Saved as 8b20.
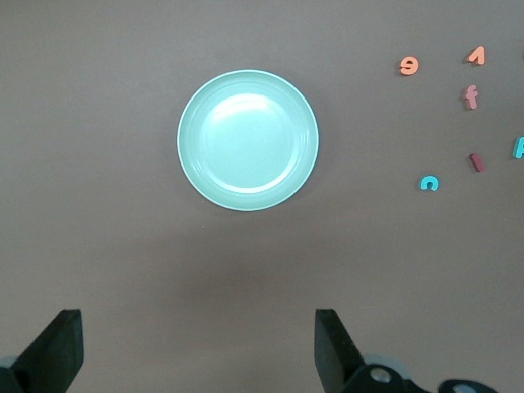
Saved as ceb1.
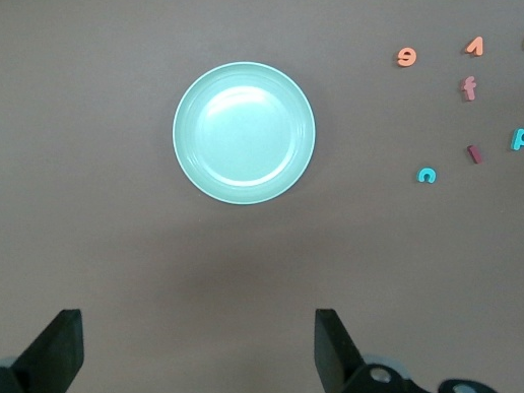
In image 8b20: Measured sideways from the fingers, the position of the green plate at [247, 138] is 4cm right.
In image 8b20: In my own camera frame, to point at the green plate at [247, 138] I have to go up.
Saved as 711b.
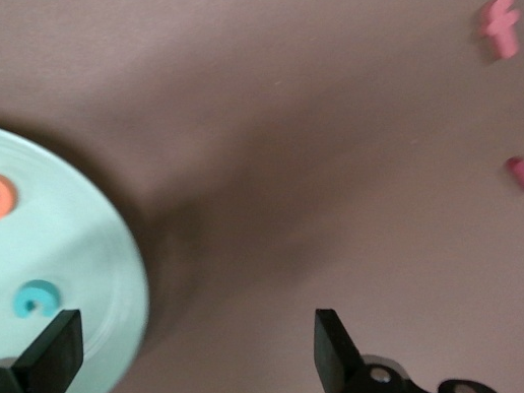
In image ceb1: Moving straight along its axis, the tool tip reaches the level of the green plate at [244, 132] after 41cm.
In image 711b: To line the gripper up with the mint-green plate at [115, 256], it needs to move 5cm left.
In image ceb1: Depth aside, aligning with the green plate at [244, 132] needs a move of 4cm right and 8cm up.
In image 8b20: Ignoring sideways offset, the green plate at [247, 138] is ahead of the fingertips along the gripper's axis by 41cm.
